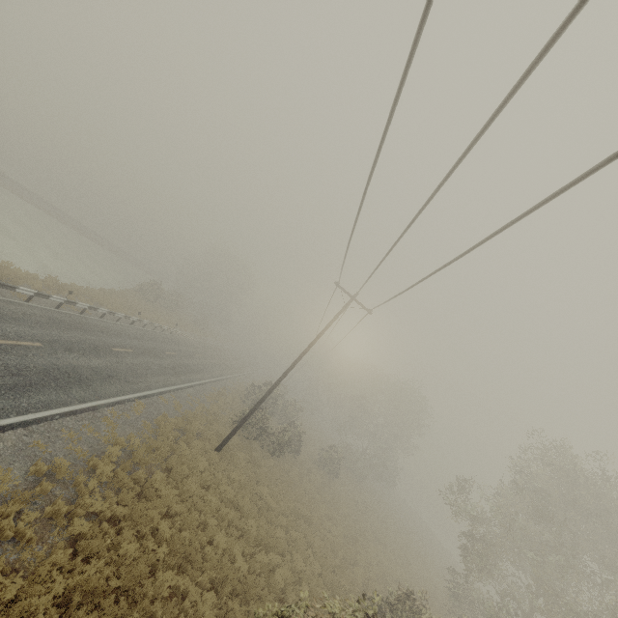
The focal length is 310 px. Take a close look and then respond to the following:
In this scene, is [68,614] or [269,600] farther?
[269,600]

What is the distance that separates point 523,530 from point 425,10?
23.4 meters

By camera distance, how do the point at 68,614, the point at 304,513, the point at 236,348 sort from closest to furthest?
the point at 68,614
the point at 304,513
the point at 236,348

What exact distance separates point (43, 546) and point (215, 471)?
29.6ft

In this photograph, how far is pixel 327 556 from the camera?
1605 centimetres

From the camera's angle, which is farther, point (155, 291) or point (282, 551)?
point (155, 291)

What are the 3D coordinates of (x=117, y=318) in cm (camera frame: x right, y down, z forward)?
(-1571, 75, 2533)

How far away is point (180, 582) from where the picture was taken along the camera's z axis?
8641 mm

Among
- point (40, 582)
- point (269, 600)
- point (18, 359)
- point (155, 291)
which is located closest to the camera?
point (40, 582)

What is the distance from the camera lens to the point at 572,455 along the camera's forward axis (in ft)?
63.2

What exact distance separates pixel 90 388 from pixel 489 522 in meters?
24.6

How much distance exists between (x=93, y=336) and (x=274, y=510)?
46.2 feet

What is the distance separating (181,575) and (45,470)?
15.8ft

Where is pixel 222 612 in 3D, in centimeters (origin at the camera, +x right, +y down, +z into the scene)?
(-246, 864, 879)

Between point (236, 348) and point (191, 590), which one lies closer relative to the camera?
point (191, 590)

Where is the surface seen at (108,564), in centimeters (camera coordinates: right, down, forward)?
(-509, 649, 785)

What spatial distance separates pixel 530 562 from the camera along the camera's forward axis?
16.6 metres

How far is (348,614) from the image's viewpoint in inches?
294

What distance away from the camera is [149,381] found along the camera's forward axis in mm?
18422

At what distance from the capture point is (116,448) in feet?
34.9

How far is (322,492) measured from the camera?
24.8 m

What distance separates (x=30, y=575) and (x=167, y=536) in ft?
12.3
